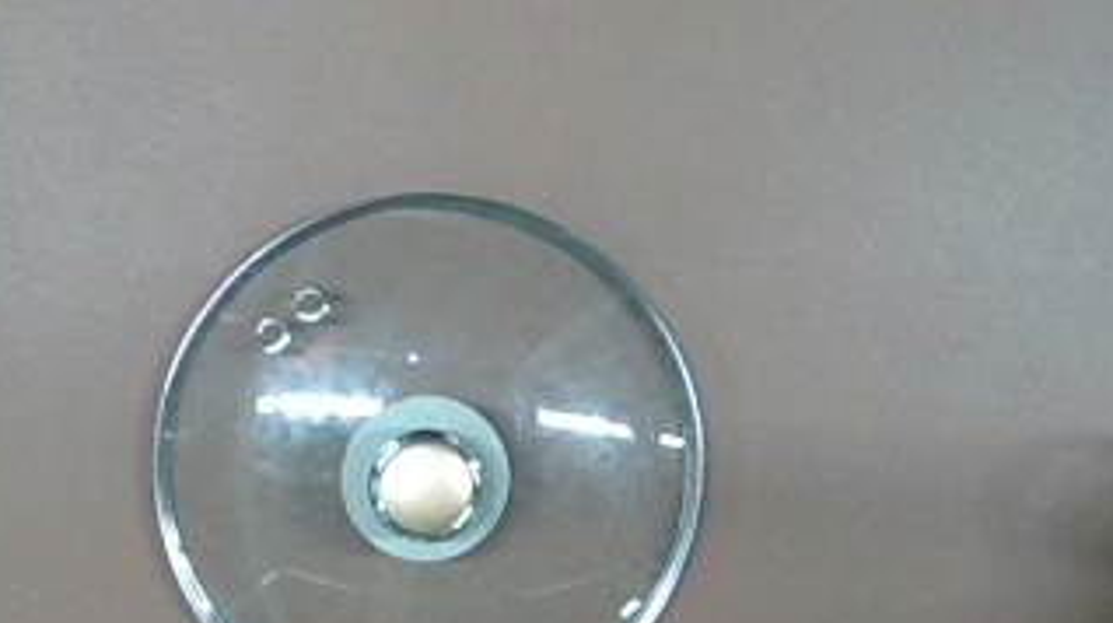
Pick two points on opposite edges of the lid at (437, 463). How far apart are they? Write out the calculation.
Physical size ≈ 24.2 cm
Edge pixels: (155, 463), (701, 463)
Size in pixels = 701 − 155 = 546 px
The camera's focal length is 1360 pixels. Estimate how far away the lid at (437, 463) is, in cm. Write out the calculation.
Distance = focal length × physical size ÷ size in pixels = 1360 × 24.2 ÷ 546 = 60.3 cm
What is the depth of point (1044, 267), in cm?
58.7
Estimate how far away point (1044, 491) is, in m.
0.601
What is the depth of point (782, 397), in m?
0.598
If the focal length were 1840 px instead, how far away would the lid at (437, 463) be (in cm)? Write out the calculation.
Distance = focal length × physical size ÷ size in pixels = 1840 × 24.2 ÷ 546 = 81.6 cm
